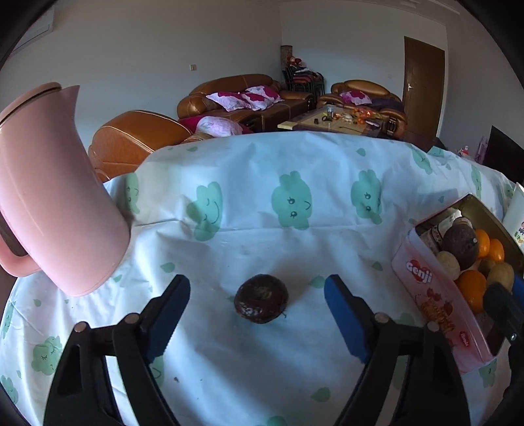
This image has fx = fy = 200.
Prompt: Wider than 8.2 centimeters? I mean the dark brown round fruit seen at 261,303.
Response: No.

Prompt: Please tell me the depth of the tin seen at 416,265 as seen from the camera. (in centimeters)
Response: Along the camera's viewing axis, the tin seen at 416,265 is 12.5 centimeters out.

